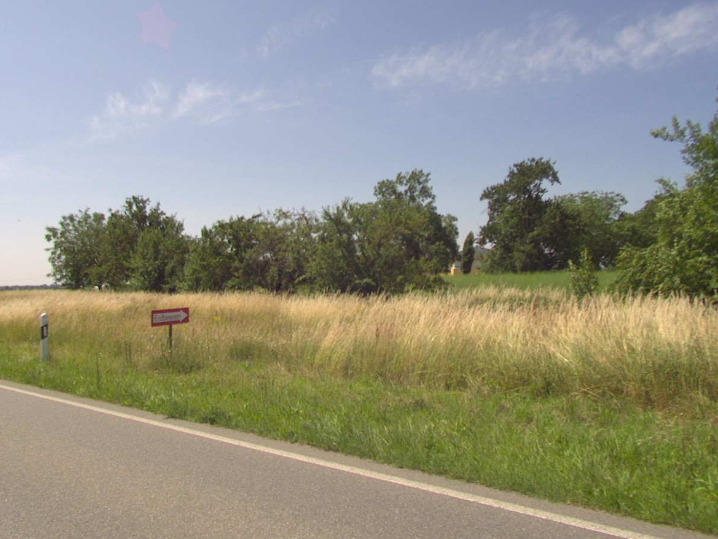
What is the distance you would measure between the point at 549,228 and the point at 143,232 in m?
36.1

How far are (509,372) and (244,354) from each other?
262 inches

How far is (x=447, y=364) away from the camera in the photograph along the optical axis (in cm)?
876

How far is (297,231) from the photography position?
98.0ft

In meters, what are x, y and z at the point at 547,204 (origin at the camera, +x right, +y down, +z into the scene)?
(18.94, -6.34, 62.84)

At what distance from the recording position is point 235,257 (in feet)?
98.3

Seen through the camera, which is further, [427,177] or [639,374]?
[427,177]

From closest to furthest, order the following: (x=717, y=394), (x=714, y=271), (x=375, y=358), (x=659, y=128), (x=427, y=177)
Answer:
(x=717, y=394) → (x=375, y=358) → (x=714, y=271) → (x=659, y=128) → (x=427, y=177)

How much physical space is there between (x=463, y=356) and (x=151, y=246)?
33.2m

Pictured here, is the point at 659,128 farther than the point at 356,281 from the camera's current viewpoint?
No

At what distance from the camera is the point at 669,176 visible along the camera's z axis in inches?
583

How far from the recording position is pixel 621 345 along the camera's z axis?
8.72 m

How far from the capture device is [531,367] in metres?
8.21

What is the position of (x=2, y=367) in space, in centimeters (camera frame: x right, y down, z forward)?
(-642, 171, 1013)

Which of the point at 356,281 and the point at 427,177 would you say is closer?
the point at 356,281

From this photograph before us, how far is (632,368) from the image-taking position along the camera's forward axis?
7695mm

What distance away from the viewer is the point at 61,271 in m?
51.7

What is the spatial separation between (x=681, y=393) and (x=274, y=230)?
22072 millimetres

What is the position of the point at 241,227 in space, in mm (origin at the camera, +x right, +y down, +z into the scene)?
(-5990, -2111, 29895)

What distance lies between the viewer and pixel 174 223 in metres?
45.5

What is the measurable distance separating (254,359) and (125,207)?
121ft

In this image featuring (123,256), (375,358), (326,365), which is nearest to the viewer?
(375,358)

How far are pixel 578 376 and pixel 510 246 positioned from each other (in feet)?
186
